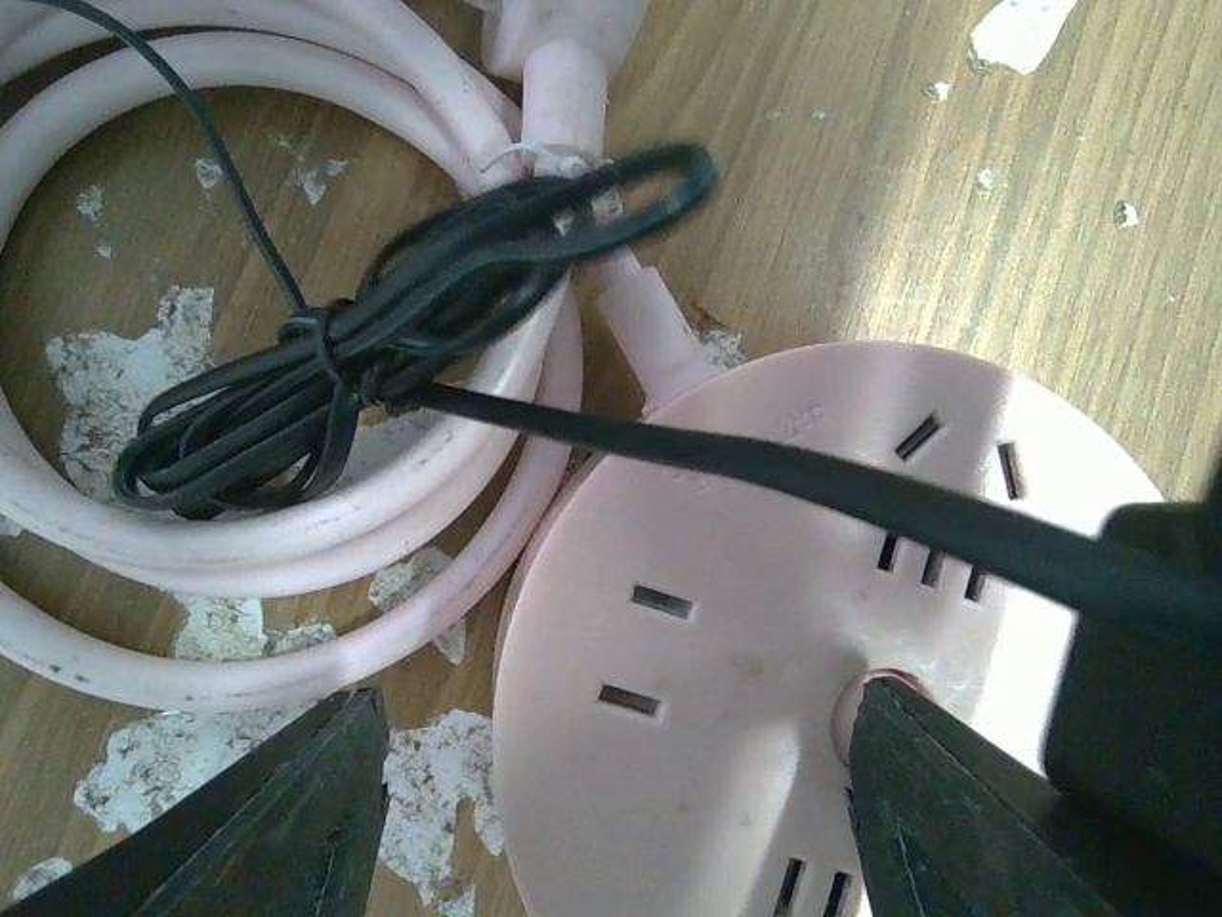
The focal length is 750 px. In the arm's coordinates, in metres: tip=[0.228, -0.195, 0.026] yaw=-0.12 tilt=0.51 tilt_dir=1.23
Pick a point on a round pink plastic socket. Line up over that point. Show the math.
Round pink plastic socket: pixel (764, 631)
Spot straight below the gripper: (614, 735)
Gap right in the picture: about 0.019 m
Gap up in the picture: about 0.013 m
Picture right, in the arm's axes = (cos(yaw), sin(yaw)) = (cos(-0.12), sin(-0.12)) = (0.993, -0.120)
Picture up, in the arm's axes = (-sin(yaw), cos(yaw)) = (0.120, 0.993)
Move = gap right * picture right + gap up * picture up = 0.019 * (0.993, -0.120) + 0.013 * (0.120, 0.993) = (0.020, 0.011) m
Goal = tip + move = (0.228, -0.195) + (0.020, 0.011) = (0.248, -0.184) m
Distance to move = sqrt(0.020^2 + 0.011^2) = 0.023 m
Already lined up (within 0.02 m)? 0.023 >= 0.02, so no
